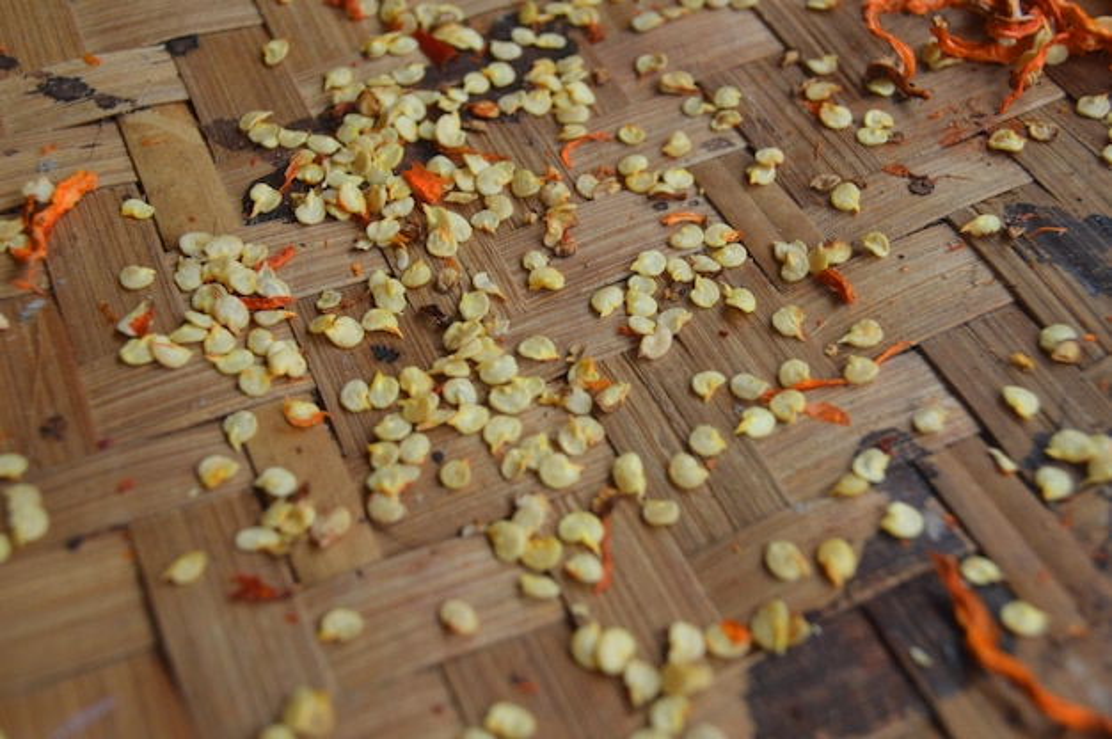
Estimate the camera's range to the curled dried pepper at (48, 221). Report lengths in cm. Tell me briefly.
It's 17.8 centimetres away.
